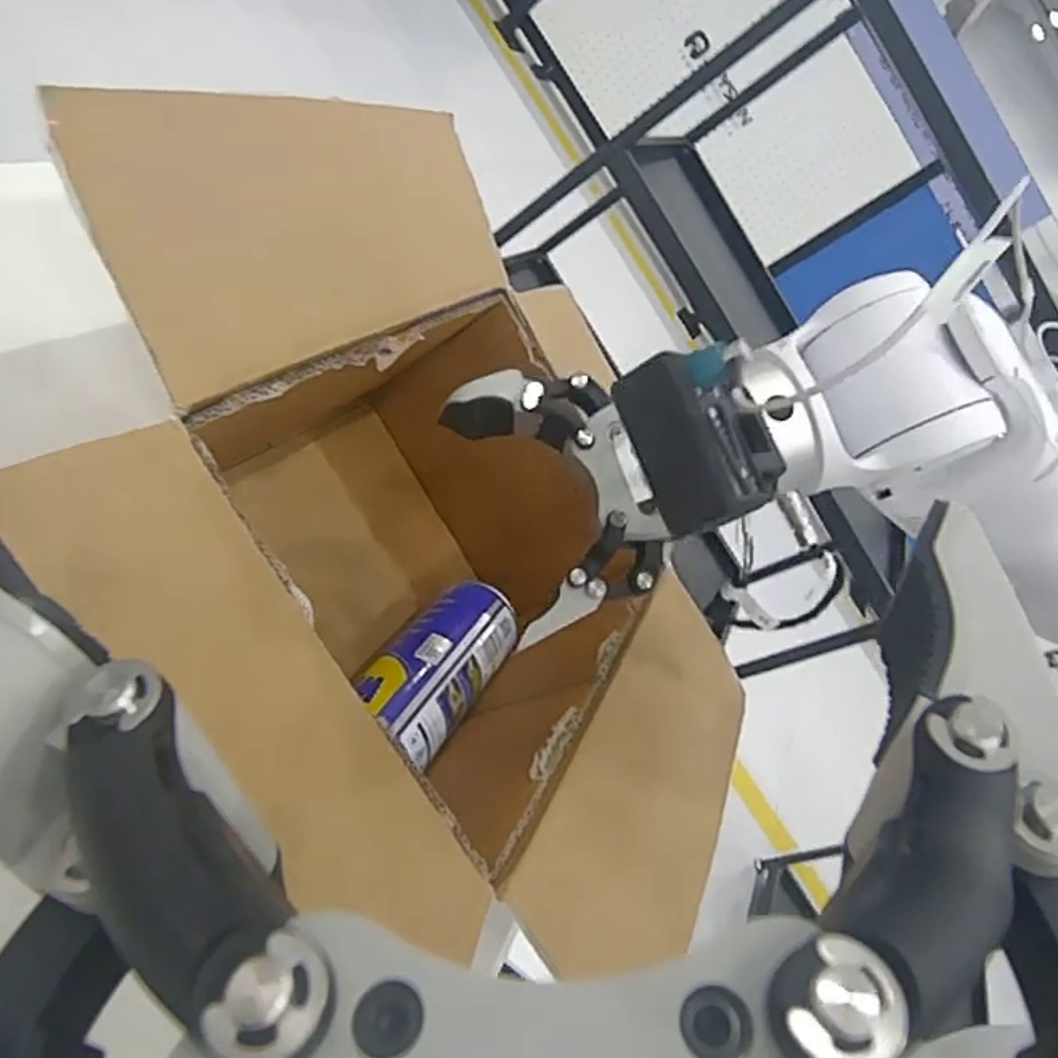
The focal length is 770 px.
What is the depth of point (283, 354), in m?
0.336
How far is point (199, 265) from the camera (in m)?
0.304
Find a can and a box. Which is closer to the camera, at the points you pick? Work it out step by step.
Can: at (440, 662), depth ≈ 47.1 cm
Box: at (304, 262), depth ≈ 35.7 cm
Compare the depths: 35.7 < 47.1
Closer: box
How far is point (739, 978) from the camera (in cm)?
6.1
